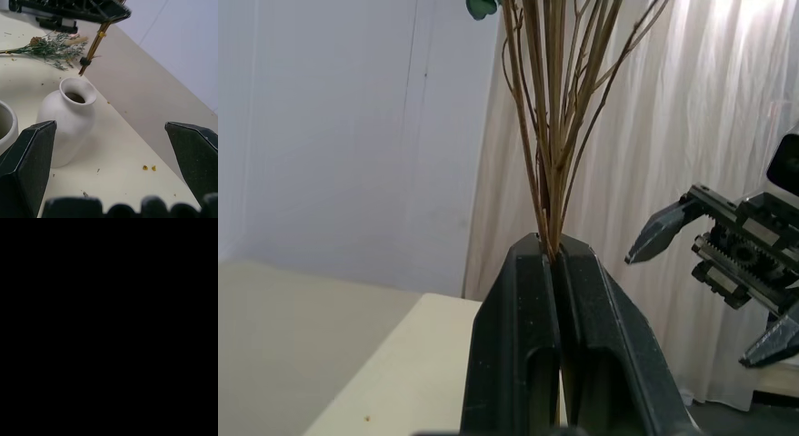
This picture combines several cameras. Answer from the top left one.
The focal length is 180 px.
How much farther than pixel (46,167) is the grey-green bouquet seen at (41,48) from the camera?
~0.347 metres.
How much farther than pixel (5,117) is pixel (156,170) from the camera?
~0.224 metres.
How much farther than pixel (210,162) is pixel (143,141) from the camera?
~0.360 metres.
